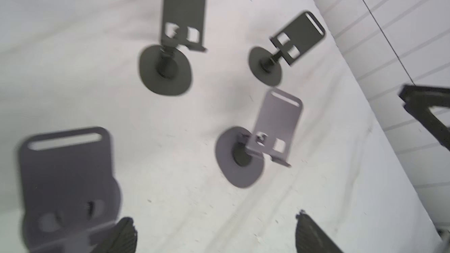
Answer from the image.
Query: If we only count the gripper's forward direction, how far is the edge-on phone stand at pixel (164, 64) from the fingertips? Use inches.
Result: Roughly 10.3 inches.
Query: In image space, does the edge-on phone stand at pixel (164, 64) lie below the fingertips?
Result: No.
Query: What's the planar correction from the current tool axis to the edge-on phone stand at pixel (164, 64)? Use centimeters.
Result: The gripper should go 6.1 centimeters left and 2.6 centimeters down.
